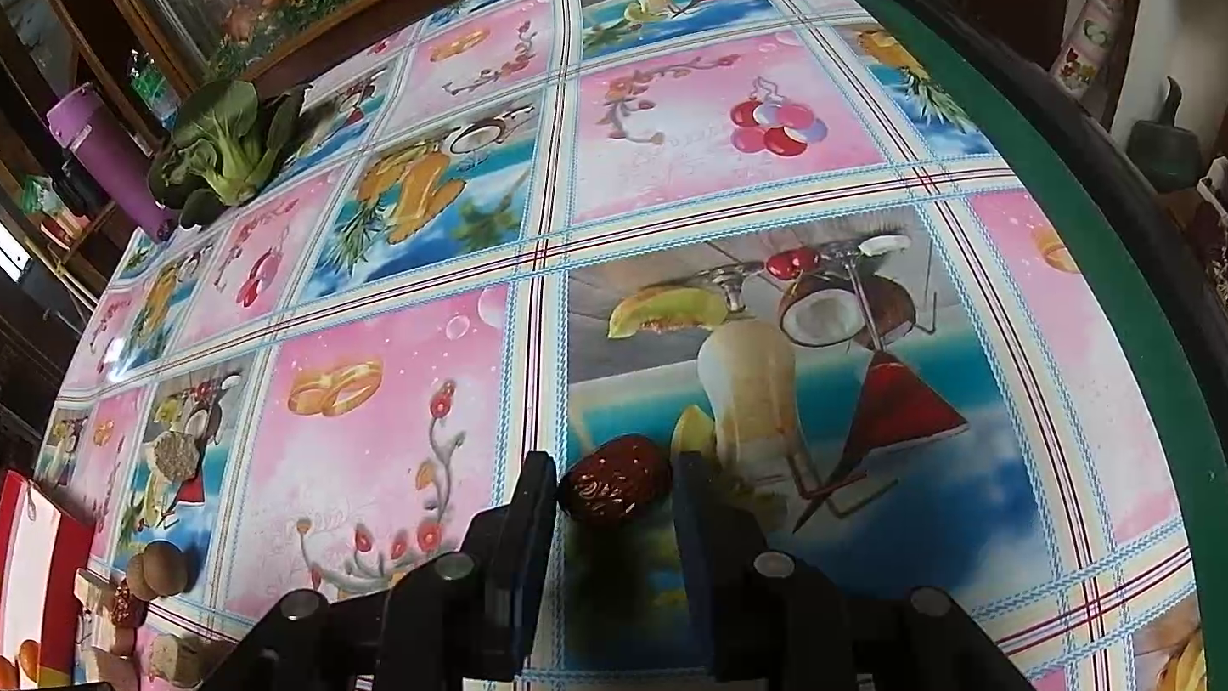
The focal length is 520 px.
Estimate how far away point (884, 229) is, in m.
0.15
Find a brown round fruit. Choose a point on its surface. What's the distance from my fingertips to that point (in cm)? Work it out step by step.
Where the fingertips would meet: at (617, 474), depth ≈ 12.9 cm
Brown round fruit: at (621, 475), depth ≈ 12.3 cm
Ahead = object depth - fingertip depth = 12.3 - 12.9 = -0.6 cm
Right of the fingertips ≈ 0.1 cm
Down from the fingertips ≈ -0.2 cm
Distance = sqrt(ahead^2 + right^2 + down^2) = sqrt((-0.6)^2 + 0.1^2 + (-0.2)^2) = 0.6 cm
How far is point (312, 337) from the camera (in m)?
0.20
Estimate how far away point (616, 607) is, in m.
0.11
